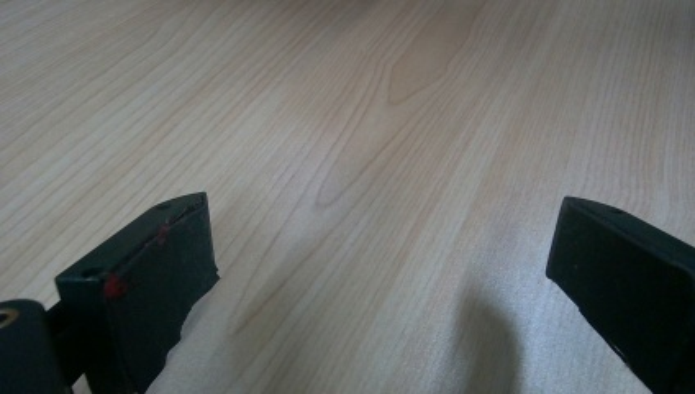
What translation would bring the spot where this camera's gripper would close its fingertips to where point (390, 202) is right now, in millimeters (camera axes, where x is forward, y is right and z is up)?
(15, 6, 6)

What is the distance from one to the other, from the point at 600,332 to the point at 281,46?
0.168m

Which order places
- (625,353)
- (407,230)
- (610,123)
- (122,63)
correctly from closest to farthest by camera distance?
(625,353) → (407,230) → (610,123) → (122,63)

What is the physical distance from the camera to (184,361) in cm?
10.2

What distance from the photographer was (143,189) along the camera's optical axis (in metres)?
0.132

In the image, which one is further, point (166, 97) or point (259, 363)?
point (166, 97)

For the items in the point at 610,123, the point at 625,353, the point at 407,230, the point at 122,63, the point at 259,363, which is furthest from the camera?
the point at 122,63

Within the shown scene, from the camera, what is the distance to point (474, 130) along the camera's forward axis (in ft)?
0.479

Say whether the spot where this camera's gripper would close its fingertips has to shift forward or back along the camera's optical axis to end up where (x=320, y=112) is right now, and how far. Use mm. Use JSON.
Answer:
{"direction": "forward", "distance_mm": 38}

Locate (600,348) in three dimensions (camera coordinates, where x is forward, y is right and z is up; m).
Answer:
(0.102, 0.074, -0.044)

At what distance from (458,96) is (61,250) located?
16.3 cm

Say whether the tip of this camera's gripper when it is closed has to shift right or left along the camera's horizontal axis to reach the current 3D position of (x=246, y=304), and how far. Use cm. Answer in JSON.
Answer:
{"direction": "left", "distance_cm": 4.1}

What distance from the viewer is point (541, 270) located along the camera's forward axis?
115 mm

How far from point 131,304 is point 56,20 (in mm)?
207

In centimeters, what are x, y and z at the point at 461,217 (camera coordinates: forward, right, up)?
(12.5, 4.0, -0.7)

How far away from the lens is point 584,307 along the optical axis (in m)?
0.079

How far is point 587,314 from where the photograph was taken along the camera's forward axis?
0.078 meters

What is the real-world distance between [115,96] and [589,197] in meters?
0.200

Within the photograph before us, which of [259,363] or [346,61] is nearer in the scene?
[259,363]

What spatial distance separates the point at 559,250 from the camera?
0.086 meters

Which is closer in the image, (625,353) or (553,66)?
(625,353)

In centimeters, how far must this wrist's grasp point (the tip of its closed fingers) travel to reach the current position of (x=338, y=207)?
1.9

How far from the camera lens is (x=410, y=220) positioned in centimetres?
12.5

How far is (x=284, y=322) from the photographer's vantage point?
10.7 cm

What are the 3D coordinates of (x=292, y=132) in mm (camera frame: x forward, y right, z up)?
(146, -23, 27)

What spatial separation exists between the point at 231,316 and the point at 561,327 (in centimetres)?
9.9

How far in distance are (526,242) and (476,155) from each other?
0.126 feet
